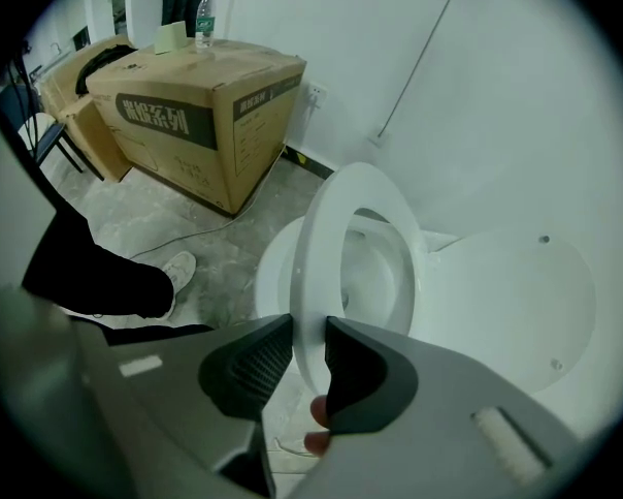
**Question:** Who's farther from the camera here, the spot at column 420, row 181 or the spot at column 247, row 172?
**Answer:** the spot at column 420, row 181

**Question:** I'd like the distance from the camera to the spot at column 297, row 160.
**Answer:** 0.820 m

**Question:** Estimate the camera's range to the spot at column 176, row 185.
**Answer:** 0.551 m

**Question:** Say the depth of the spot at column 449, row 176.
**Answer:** 0.572 m

